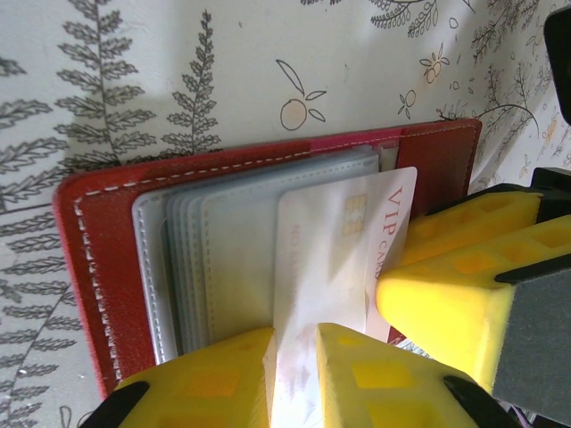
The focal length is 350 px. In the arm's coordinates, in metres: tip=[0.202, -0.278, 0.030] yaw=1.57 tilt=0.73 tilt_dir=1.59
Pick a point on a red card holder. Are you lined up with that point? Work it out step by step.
Red card holder: at (94, 201)
Spot straight below the gripper: (284, 332)
Offset right in the image ≈ -0.036 m
Offset up in the image ≈ 0.047 m
Image right, in the arm's axes = (cos(yaw), sin(yaw)) = (cos(1.57), sin(1.57)) = (0.001, 1.000)
Image up, in the arm's axes = (-sin(yaw), cos(yaw)) = (-1.000, 0.001)
Move = offset right × image right + offset up × image up = -0.036 × (0.001, 1.000) + 0.047 × (-1.000, 0.001) = (-0.047, -0.036) m
Goal = tip + move = (0.202, -0.278) + (-0.047, -0.036) = (0.155, -0.314) m
Length of the move = √((-0.047)² + (-0.036)²) = 0.059 m
Lined up (within 0.02 m)? 0.059 ≥ 0.02, so no
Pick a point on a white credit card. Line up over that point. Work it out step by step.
White credit card: at (332, 223)
Spot straight below the gripper: (284, 332)
Offset right in the image ≈ 0.017 m
Offset up in the image ≈ 0.028 m
Image right, in the arm's axes = (cos(yaw), sin(yaw)) = (cos(1.57), sin(1.57)) = (0.001, 1.000)
Image up, in the arm's axes = (-sin(yaw), cos(yaw)) = (-1.000, 0.001)
Move = offset right × image right + offset up × image up = 0.017 × (0.001, 1.000) + 0.028 × (-1.000, 0.001) = (-0.028, 0.017) m
Goal = tip + move = (0.202, -0.278) + (-0.028, 0.017) = (0.174, -0.261) m
Length of the move = √((-0.028)² + 0.017²) = 0.033 m
Lined up already (within 0.02 m)? 0.033 ≥ 0.02, so no
